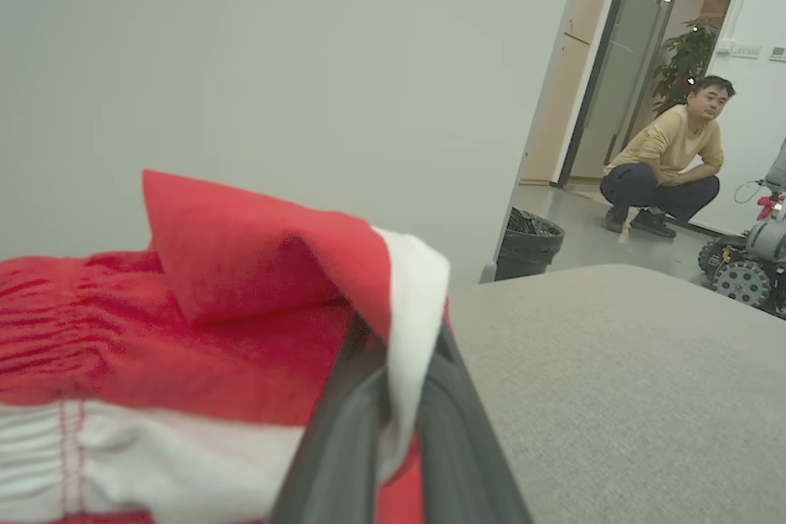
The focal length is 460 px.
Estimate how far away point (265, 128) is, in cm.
63.7
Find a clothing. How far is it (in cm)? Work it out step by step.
Location: (666, 141)
Endpoints: (655, 120), (666, 176)
Size in the image = √((666 - 655)² + (176 - 120)²) = 57 px
True size ≈ 34.2 cm
Distance = focal length × true size / size in the image = 460 × 34.2 / 57 = 276.0 cm
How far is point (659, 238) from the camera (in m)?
3.030
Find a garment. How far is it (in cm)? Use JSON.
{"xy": [629, 188], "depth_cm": 282.8}
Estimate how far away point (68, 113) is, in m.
0.493
